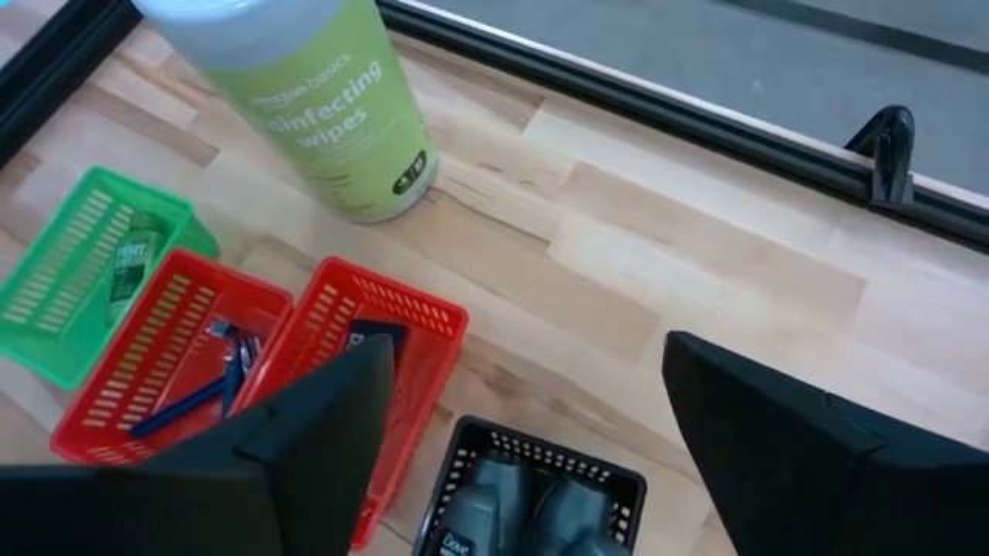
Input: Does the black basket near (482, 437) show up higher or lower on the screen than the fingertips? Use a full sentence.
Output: In the photo, the black basket near (482, 437) appears lower than the fingertips.
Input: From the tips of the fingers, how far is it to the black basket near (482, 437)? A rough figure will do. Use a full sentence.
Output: The gap from the gripper tips to the black basket is around 22 centimetres.
